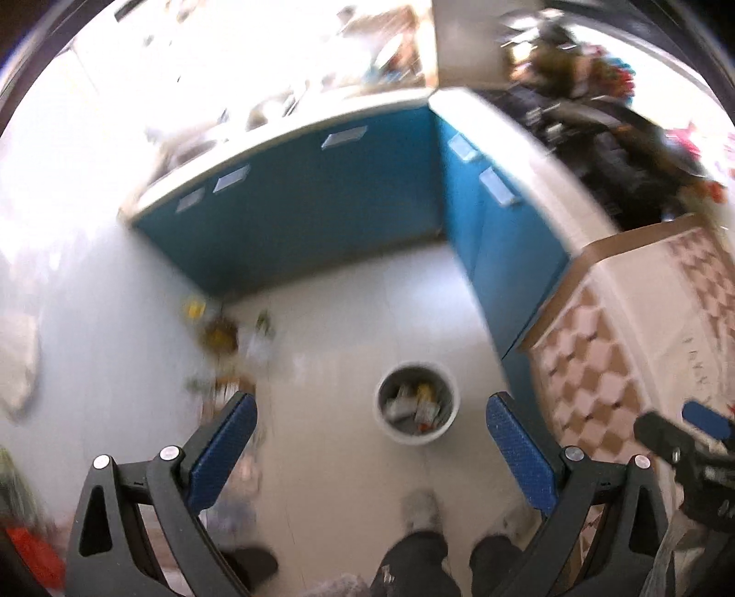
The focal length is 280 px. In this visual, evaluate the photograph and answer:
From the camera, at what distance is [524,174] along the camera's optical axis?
1.417 ft

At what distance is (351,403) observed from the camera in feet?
3.479

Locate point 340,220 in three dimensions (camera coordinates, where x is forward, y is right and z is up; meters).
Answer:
(1.104, -0.116, 0.368)

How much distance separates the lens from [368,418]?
1019mm

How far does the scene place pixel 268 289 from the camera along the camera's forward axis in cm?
141.6

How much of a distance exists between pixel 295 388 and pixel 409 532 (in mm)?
737

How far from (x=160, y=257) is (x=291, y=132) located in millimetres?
807

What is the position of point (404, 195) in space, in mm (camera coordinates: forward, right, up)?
(1052, 142, 459)

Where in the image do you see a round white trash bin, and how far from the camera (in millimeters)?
(417,404), 917 millimeters

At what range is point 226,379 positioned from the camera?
1.065 meters

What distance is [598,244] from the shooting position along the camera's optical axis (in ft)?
1.041

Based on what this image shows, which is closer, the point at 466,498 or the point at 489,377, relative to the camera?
the point at 466,498

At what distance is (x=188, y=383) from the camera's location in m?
1.000

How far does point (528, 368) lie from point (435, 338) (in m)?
0.486

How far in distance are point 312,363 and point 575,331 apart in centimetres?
100.7

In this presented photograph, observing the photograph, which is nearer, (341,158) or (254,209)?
(341,158)

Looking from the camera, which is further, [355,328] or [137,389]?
[355,328]

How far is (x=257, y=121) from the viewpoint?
2.708 feet
